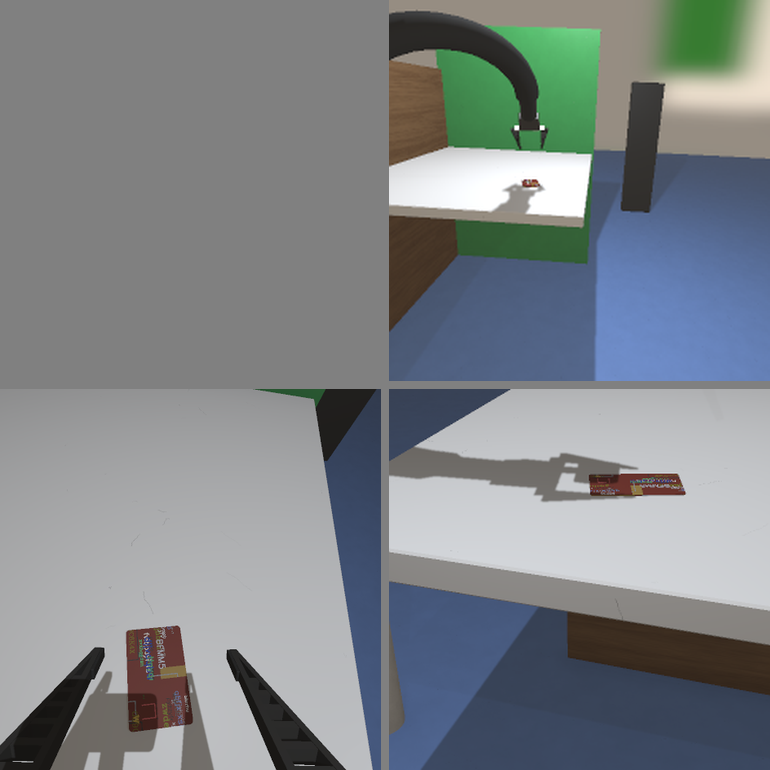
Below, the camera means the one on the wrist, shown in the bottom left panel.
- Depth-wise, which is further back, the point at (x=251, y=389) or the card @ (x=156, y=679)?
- the point at (x=251, y=389)
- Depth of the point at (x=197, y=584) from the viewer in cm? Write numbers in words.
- twenty-seven centimetres
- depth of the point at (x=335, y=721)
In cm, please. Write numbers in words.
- twenty-two centimetres
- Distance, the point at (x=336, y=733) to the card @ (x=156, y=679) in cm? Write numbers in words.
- sixteen centimetres
